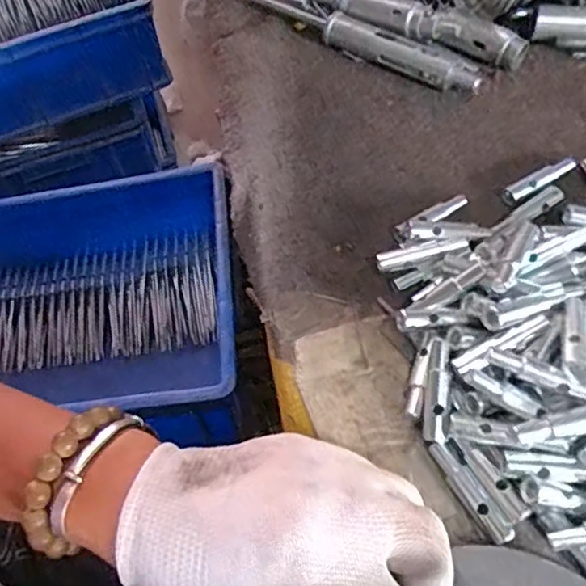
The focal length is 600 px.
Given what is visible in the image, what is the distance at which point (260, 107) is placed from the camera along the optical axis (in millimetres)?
425

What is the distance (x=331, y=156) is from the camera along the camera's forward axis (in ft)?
1.357

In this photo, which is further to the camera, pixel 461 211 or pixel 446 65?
pixel 446 65

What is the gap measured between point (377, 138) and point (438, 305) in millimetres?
145

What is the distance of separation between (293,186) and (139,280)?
14.39 inches

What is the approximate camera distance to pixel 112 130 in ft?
2.815

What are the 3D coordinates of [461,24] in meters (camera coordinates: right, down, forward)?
(0.123, -0.197, 0.449)

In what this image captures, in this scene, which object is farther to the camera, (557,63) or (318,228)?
(557,63)

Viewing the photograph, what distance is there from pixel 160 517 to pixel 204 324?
445mm

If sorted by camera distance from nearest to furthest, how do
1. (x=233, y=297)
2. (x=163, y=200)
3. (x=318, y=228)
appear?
(x=318, y=228), (x=233, y=297), (x=163, y=200)

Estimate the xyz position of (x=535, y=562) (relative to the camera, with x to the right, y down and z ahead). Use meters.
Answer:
(0.106, 0.119, 0.283)

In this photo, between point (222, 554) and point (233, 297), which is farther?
point (233, 297)

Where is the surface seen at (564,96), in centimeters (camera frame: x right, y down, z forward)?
(19.0, -13.9, 44.2)

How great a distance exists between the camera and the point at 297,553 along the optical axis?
22.5 cm

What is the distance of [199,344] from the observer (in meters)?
0.680

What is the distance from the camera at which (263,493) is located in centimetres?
24.6

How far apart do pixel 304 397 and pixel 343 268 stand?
8.6cm

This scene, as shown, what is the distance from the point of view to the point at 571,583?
0.280 metres

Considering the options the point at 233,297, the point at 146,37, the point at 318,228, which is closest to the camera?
the point at 318,228

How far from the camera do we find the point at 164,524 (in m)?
0.247

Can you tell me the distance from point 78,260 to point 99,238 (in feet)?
0.135

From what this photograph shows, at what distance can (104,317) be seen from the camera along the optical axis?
71.8 cm

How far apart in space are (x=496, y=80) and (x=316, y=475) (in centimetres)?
33.3
